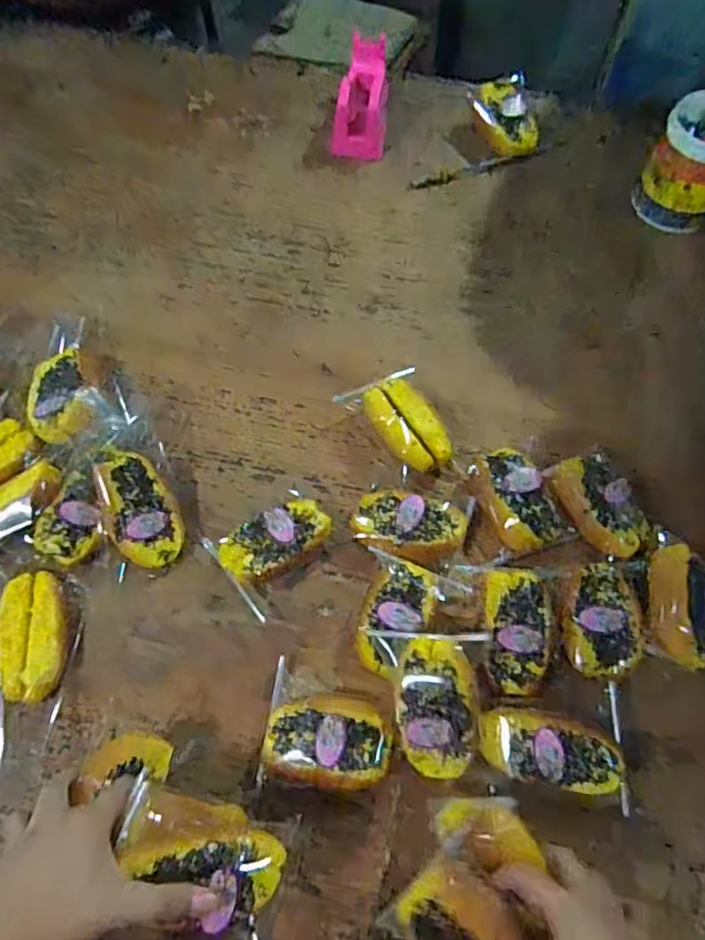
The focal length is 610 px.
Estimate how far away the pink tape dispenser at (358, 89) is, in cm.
90.8
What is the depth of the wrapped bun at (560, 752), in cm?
55.0
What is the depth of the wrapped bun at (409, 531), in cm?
64.8
